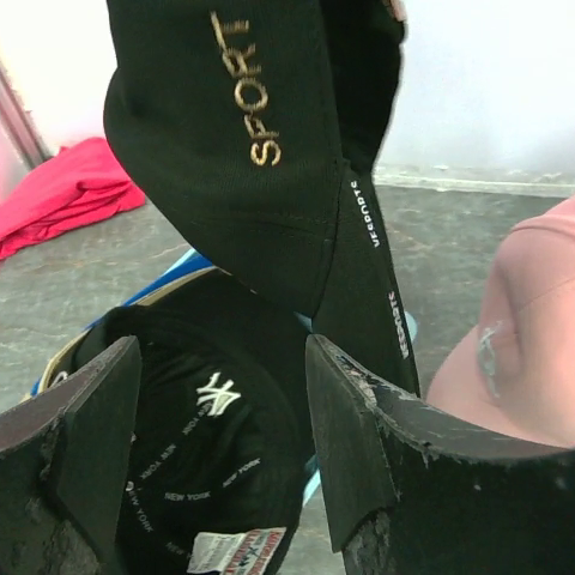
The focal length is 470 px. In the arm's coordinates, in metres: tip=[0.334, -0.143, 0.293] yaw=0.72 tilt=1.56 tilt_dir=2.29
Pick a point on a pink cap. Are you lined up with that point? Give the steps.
Pink cap: at (524, 376)
Spot straight below the gripper: (252, 510)
Gap right in the image ≈ 0.159 m
Gap up in the image ≈ 0.043 m
Image right, in the arm's axes = (cos(yaw), sin(yaw)) = (cos(0.72), sin(0.72)) = (0.752, 0.659)
Image up, in the arm's axes = (-sin(yaw), cos(yaw)) = (-0.659, 0.752)
Move = gap right * image right + gap up * image up = 0.159 * (0.752, 0.659) + 0.043 * (-0.659, 0.752) = (0.091, 0.137) m
New position = tip + move = (0.334, -0.143) + (0.091, 0.137) = (0.425, -0.006) m
Distance to move = sqrt(0.091^2 + 0.137^2) = 0.164 m
Lined up (within 0.02 m)? 0.164 >= 0.02, so no
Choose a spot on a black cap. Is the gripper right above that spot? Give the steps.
Black cap: at (223, 448)
Spot straight below the gripper: (252, 510)
Gap right in the image ≈ -0.023 m
Gap up in the image ≈ 0.059 m
Image right, in the arm's axes = (cos(yaw), sin(yaw)) = (cos(0.72), sin(0.72)) = (0.752, 0.659)
Image up, in the arm's axes = (-sin(yaw), cos(yaw)) = (-0.659, 0.752)
Move = gap right * image right + gap up * image up = -0.023 * (0.752, 0.659) + 0.059 * (-0.659, 0.752) = (-0.056, 0.029) m
New position = tip + move = (0.334, -0.143) + (-0.056, 0.029) = (0.278, -0.114) m
Distance to move = sqrt((-0.056)^2 + 0.029^2) = 0.063 m
Lined up (within 0.02 m)? 0.063 >= 0.02, so no
